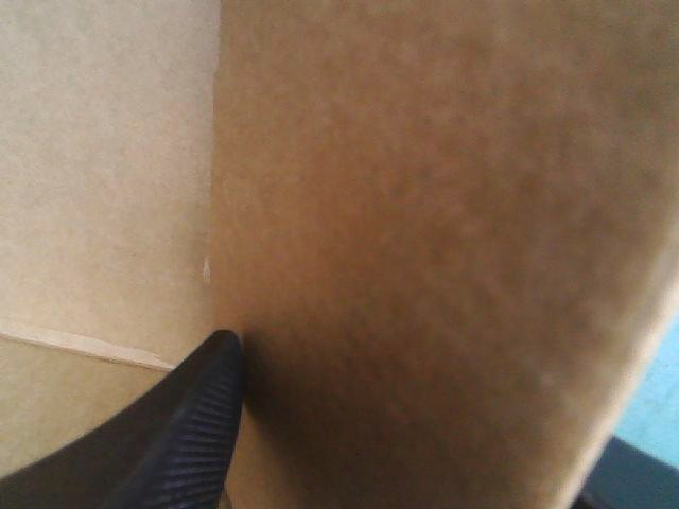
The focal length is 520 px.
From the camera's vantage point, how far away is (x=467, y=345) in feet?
0.248

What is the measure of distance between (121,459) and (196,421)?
2.0cm

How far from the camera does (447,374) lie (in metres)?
0.077

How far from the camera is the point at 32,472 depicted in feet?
0.218

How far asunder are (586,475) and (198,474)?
0.061 metres

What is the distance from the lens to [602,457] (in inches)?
2.76

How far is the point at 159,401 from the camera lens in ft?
0.286

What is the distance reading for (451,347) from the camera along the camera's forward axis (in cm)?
7.7

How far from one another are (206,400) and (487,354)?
50 millimetres

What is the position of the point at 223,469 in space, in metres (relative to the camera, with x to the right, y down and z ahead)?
(-0.023, 0.048, 0.106)

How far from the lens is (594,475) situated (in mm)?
66

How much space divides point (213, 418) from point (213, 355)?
1.1 cm

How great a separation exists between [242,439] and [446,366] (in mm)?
74

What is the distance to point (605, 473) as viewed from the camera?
0.067m

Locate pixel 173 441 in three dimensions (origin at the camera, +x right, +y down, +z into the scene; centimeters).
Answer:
(-2.4, 3.1, 7.7)

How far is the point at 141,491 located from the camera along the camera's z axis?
6.5cm

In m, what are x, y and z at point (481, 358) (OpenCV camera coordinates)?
(0.020, 0.018, 0.075)
